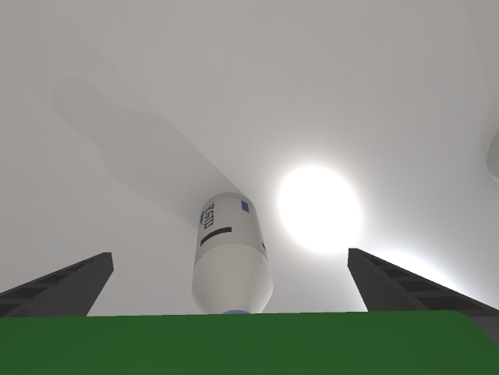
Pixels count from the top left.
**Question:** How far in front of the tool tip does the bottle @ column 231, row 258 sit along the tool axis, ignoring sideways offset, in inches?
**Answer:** 2.7 in

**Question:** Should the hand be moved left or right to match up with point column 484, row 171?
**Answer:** right

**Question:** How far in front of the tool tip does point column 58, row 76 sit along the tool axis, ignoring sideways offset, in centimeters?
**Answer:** 14.8 cm

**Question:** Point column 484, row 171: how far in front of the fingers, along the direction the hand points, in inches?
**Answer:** 8.0 in

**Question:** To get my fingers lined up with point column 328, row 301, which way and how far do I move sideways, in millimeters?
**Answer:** right: 113 mm

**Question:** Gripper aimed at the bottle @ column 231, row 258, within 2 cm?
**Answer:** no

